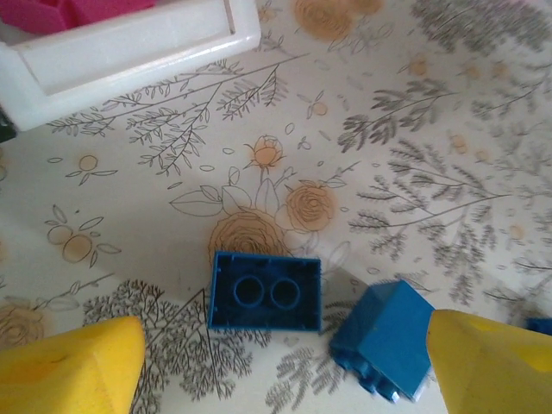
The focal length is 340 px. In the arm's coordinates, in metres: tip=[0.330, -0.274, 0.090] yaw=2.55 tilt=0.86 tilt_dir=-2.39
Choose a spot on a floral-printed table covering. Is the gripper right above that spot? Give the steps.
Floral-printed table covering: at (376, 142)
Where the gripper would land: (254, 334)
Error right in the image: about 0.077 m
Error up in the image: about 0.112 m
Image right, in the arm's axes = (cos(yaw), sin(yaw)) = (cos(2.55), sin(2.55)) = (-0.830, 0.558)
Image up, in the arm's axes = (-sin(yaw), cos(yaw)) = (-0.558, -0.830)
Move = error right * image right + error up * image up = 0.077 * (-0.830, 0.558) + 0.112 * (-0.558, -0.830) = (-0.126, -0.050) m
Target = tip + move = (0.330, -0.274) + (-0.126, -0.050) = (0.204, -0.324) m
Distance to move = sqrt((-0.126)^2 + (-0.050)^2) = 0.136 m
Lined up (within 0.02 m)? 0.136 >= 0.02, so no
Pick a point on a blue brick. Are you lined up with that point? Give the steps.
Blue brick: at (260, 292)
Where the gripper would land: (254, 334)
Error right in the image: about 0.002 m
Error up in the image: about 0.017 m
Image right, in the arm's axes = (cos(yaw), sin(yaw)) = (cos(2.55), sin(2.55)) = (-0.830, 0.558)
Image up, in the arm's axes = (-sin(yaw), cos(yaw)) = (-0.558, -0.830)
Move = error right * image right + error up * image up = 0.002 * (-0.830, 0.558) + 0.017 * (-0.558, -0.830) = (-0.011, -0.013) m
Target = tip + move = (0.330, -0.274) + (-0.011, -0.013) = (0.319, -0.287) m
Distance to move = sqrt((-0.011)^2 + (-0.013)^2) = 0.017 m
Lined up (within 0.02 m)? 0.017 < 0.02, so yes
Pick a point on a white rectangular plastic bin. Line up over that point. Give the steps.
White rectangular plastic bin: at (54, 75)
Where the gripper would land: (254, 334)
Error right in the image: about -0.087 m
Error up in the image: about 0.095 m
Image right, in the arm's axes = (cos(yaw), sin(yaw)) = (cos(2.55), sin(2.55)) = (-0.830, 0.558)
Image up, in the arm's axes = (-sin(yaw), cos(yaw)) = (-0.558, -0.830)
Move = error right * image right + error up * image up = -0.087 * (-0.830, 0.558) + 0.095 * (-0.558, -0.830) = (0.019, -0.127) m
Target = tip + move = (0.330, -0.274) + (0.019, -0.127) = (0.349, -0.401) m
Distance to move = sqrt(0.019^2 + (-0.127)^2) = 0.128 m
Already lined up (within 0.02 m)? 0.128 >= 0.02, so no
